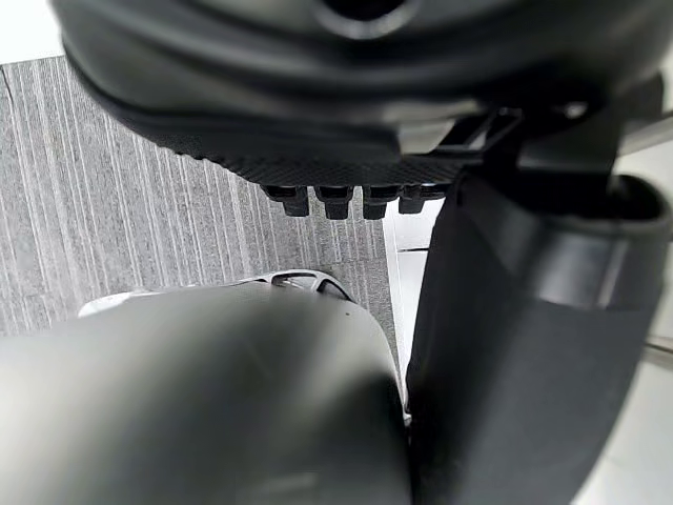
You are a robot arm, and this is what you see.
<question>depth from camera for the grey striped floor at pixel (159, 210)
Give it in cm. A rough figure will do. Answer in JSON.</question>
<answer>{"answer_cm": 58}</answer>
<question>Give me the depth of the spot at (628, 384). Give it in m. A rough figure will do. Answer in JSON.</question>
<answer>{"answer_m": 0.04}</answer>
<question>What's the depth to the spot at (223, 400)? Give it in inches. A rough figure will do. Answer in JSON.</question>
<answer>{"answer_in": 2}</answer>
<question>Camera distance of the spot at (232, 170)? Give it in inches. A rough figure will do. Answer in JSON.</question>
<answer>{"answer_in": 3}</answer>
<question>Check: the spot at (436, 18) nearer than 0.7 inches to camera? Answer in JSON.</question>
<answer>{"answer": false}</answer>
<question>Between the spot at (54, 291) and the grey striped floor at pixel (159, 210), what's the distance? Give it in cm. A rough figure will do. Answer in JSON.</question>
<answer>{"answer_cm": 24}</answer>
